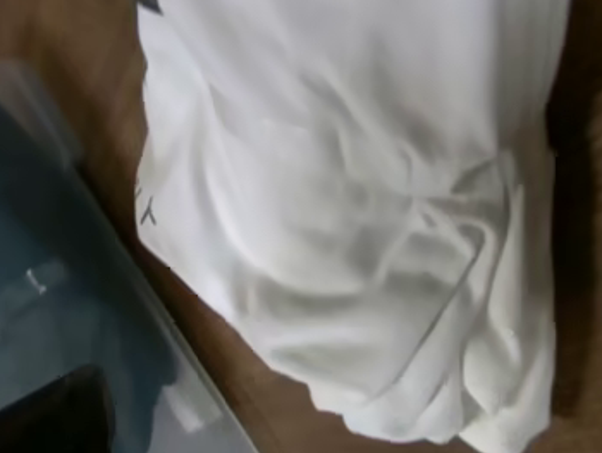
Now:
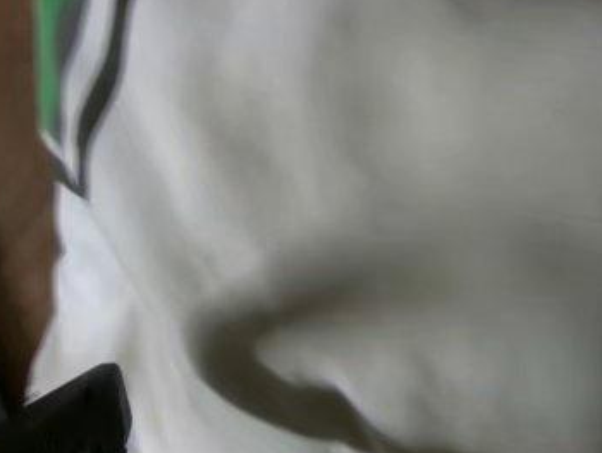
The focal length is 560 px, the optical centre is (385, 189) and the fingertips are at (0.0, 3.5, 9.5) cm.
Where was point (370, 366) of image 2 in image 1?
[344, 49]
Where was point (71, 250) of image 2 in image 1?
[151, 62]
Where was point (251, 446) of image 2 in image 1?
[285, 154]
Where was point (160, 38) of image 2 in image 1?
out of view
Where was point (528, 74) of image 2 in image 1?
out of view
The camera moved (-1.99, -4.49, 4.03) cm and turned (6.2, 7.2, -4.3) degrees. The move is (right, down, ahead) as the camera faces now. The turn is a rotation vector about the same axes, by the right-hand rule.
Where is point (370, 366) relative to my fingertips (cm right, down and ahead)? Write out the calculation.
Same point in image 1: (344, 49)
Lens distortion: small
With the camera's turn undone = (344, 49) rotated by (-6.2, -7.2, 4.3) degrees = (282, 105)
Shift in y = 105 − 366 = -261 px
Pixels from centre = 105 − 189 = -84 px
Depth = (focal length × move down − pixels from centre × move ahead) / shift = (560 × (-4.49) − (-84) × 4.03) / (-261) = (-2514.4 − (-338.52)) / (-261) = -2175.88 / (-261) = 8.3 cm
Right of the camera = (x − centre x) × depth / focal length = (370 − 385) × 8.3 / 560 = -0.2 cm
Down from the camera = (y − centre y) × depth / focal length = (366 − 189) × 8.3 / 560 = 2.6 cm
Offset = (right, down, depth) − fingertips = (-0.2, 2.6, 8.3) − (0.0, 3.5, 9.5) = (-0.2, -0.9, -1.2) cm
Between the fingers? maybe
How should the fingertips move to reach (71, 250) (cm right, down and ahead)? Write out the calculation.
Same point in image 1: (151, 62)
Lens distortion: small
With the camera's turn undone = (151, 62) rotated by (-6.2, -7.2, 4.3) degrees = (78, 98)
Shift in y = 98 − 250 = -152 px
Pixels from centre = 98 − 189 = -91 px
Depth = (focal length × move down − pixels from centre × move ahead) / shift = (560 × (-4.49) − (-91) × 4.03) / (-152) = (-2514.4 − (-366.73)) / (-152) = -2147.67 / (-152) = 14.1 cm
Right of the camera = (x − centre x) × depth / focal length = (71 − 385) × 14.1 / 560 = -7.9 cm
Down from the camera = (y − centre y) × depth / focal length = (250 − 189) × 14.1 / 560 = 1.5 cm
Offset = (right, down, depth) − fingertips = (-7.9, 1.5, 14.1) − (0.0, 3.5, 9.5) = (-7.9, -2.0, 4.6) cm
Between the fingers? no
